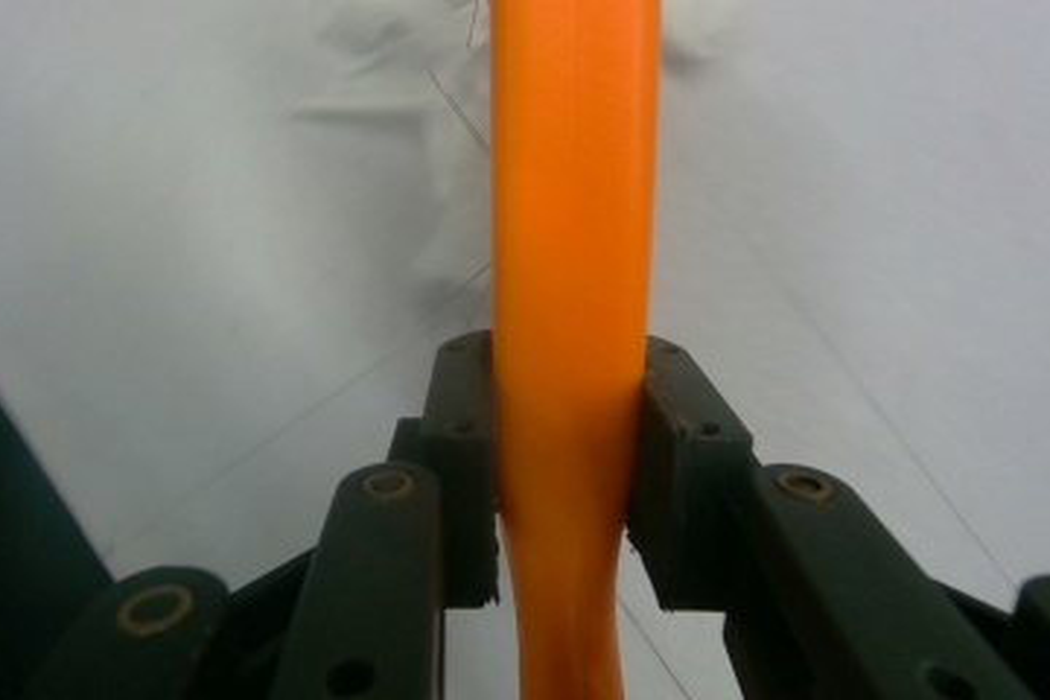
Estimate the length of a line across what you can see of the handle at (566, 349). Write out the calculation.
Physical size ≈ 2.1 cm
Edges: (494, 349), (646, 349)
Size in the image = 646 − 494 = 152 px
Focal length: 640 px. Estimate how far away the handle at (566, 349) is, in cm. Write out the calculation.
Distance = focal length × physical size ÷ size in the image = 640 × 2.1 ÷ 152 = 8.8 cm
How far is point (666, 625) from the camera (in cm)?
16.9
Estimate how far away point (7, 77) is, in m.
0.182
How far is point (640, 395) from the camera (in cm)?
9.1
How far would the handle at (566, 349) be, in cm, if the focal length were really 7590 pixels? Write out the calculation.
Distance = focal length × physical size ÷ size in the image = 7590 × 2.1 ÷ 152 = 104.9 cm
